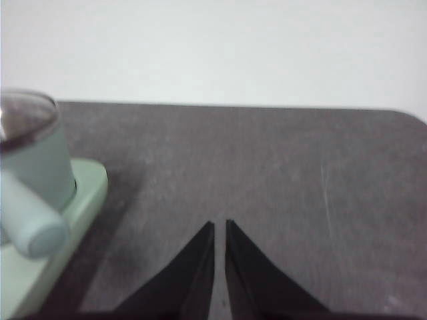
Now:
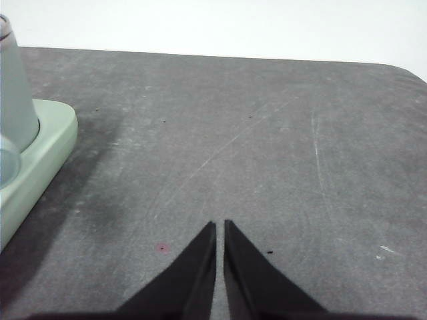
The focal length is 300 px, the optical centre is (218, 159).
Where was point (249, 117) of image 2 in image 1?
[262, 167]
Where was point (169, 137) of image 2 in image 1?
[188, 187]
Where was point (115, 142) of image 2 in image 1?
[139, 194]
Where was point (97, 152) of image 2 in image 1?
[123, 204]
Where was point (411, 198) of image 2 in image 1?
[418, 249]
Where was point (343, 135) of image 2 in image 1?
[351, 184]
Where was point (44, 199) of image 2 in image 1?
[78, 251]
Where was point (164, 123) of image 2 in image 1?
[183, 173]
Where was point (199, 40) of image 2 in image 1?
[214, 92]
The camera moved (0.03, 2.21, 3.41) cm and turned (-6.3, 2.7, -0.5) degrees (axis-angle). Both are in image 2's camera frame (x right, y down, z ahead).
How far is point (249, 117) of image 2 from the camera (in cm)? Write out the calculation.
Match in image 1: (262, 167)
Lens distortion: small
With the camera's turn undone = (262, 167) rotated by (6.3, -2.7, 0.5) degrees = (248, 134)
Disparity in y = 134 - 117 = 17 px
Pixels from centre = 134 - 159 = -25 px
Depth = (focal length * move down - pixels from centre * move ahead) / disparity = (300 * 2.21 - (-25) * 3.41) / 17 = (663 - (-85.25)) / 17 = 748.25 / 17 = 44.0 cm
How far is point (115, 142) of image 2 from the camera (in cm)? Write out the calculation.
Match in image 1: (139, 194)
Lens distortion: small
With the camera's turn undone = (139, 194) rotated by (6.3, -2.7, 0.5) degrees = (124, 160)
Disparity in y = 160 - 142 = 18 px
Pixels from centre = 160 - 159 = 1 px
Depth = (focal length * move down - pixels from centre * move ahead) / disparity = (300 * 2.21 - 1 * 3.41) / 18 = (663 - 3.41) / 18 = 659.59 / 18 = 36.6 cm
